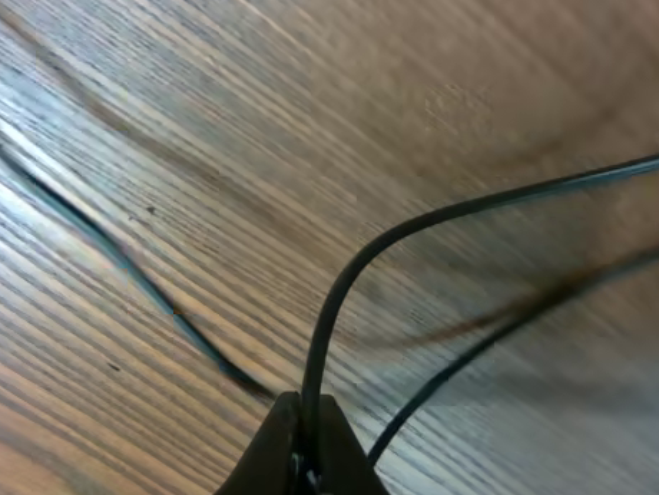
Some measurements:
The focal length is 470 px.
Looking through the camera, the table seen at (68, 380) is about 16.3 centimetres away.
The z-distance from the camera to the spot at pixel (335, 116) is 12.2 centimetres.
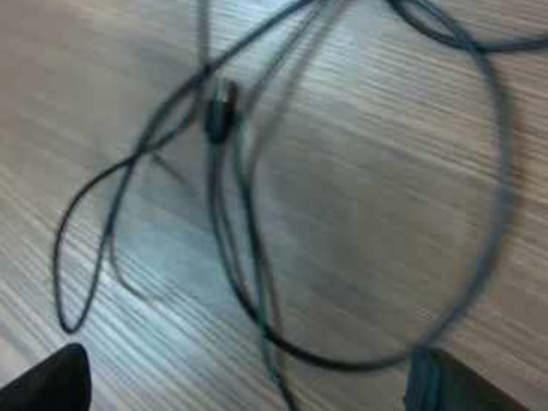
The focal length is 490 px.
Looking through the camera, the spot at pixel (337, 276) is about 23.2 centimetres away.
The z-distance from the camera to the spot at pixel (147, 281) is 29.0 centimetres.
